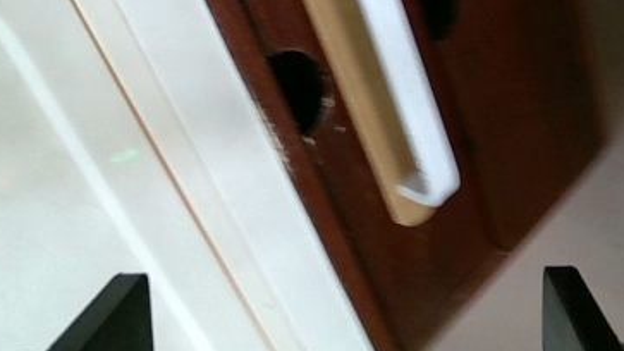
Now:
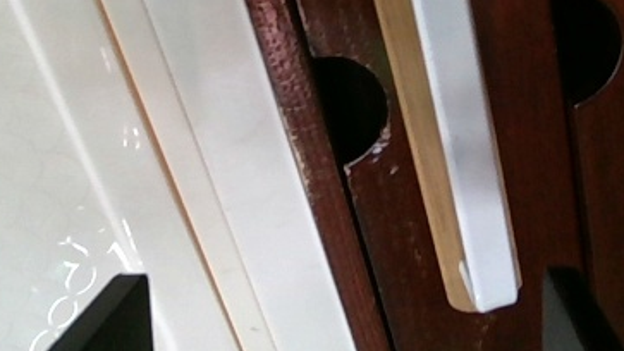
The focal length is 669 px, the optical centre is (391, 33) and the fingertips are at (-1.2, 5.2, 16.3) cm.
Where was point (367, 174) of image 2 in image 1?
[324, 140]
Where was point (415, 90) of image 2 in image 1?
[349, 59]
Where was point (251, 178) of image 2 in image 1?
[242, 171]
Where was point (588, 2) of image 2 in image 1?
out of view
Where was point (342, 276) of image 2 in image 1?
[324, 231]
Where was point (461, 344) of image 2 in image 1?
[413, 256]
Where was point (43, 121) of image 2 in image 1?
[63, 177]
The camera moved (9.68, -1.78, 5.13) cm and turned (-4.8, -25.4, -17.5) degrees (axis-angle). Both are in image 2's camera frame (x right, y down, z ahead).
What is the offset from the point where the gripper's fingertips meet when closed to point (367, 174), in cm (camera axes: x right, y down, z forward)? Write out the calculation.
In image 1: (324, 140)
Lens distortion: small
Corrected for the turn = (324, 140) rotated by (4.8, 25.4, 17.5) degrees = (602, 108)
Parallax in x = 602 − 367 = 235 px
Pixels from centre = 602 − 391 = 211 px
Depth = (focal length × move right − pixels from centre × move ahead) / parallax = (669 × 9.68 − 211 × 5.13) / 235 = (6475.92 − 1082.43) / 235 = 5393.49 / 235 = 23.0 cm
Right of the camera = (x − centre x) × depth / focal length = (367 − 391) × 23.0 / 669 = -0.8 cm
Down from the camera = (y − centre y) × depth / focal length = (174 − 33) × 23.0 / 669 = 4.8 cm
Offset = (right, down, depth) − fingertips = (-0.8, 4.8, 23.0) − (-1.2, 5.2, 16.3) = (0.4, -0.4, 6.7) cm
Is that point where the fingertips would close? no
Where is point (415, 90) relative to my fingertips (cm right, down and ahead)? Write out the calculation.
In image 1: (349, 59)
Lens distortion: small
Corrected for the turn = (349, 59) rotated by (4.8, 25.4, 17.5) degrees = (656, 36)
Parallax in x = 656 − 415 = 241 px
Pixels from centre = 656 − 391 = 265 px
Depth = (focal length × move right − pixels from centre × move ahead) / parallax = (669 × 9.68 − 265 × 5.13) / 241 = (6475.92 − 1359.45) / 241 = 5116.47 / 241 = 21.2 cm
Right of the camera = (x − centre x) × depth / focal length = (415 − 391) × 21.2 / 669 = 0.8 cm
Down from the camera = (y − centre y) × depth / focal length = (90 − 33) × 21.2 / 669 = 1.8 cm
Offset = (right, down, depth) − fingertips = (0.8, 1.8, 21.2) − (-1.2, 5.2, 16.3) = (2.0, -3.4, 4.9) cm
Is that point where the fingertips would close? no
